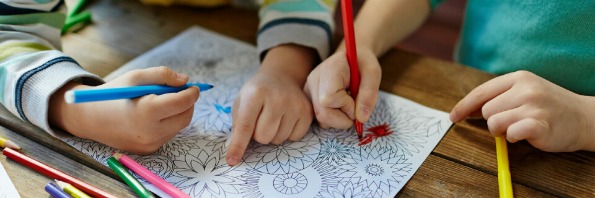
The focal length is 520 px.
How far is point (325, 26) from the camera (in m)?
0.634
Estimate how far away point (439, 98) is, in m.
0.578
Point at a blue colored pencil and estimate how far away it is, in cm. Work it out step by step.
Pixel: (125, 93)
Edge pixels: (64, 97), (212, 85)
Size in the image = √((212 − 64)² + (97 − 85)²) = 148 px
True size ≈ 12.1 cm
Depth = focal length × true size / size in the image = 520 × 12.1 / 148 = 42.5 cm
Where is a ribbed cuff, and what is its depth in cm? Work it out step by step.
Pixel: (46, 87)
Edge pixels: (19, 115), (76, 63)
Size in the image = √((76 − 19)² + (115 − 63)²) = 77 px
True size ≈ 7.2 cm
Depth = focal length × true size / size in the image = 520 × 7.2 / 77 = 48.6 cm
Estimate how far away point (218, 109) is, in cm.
56.4
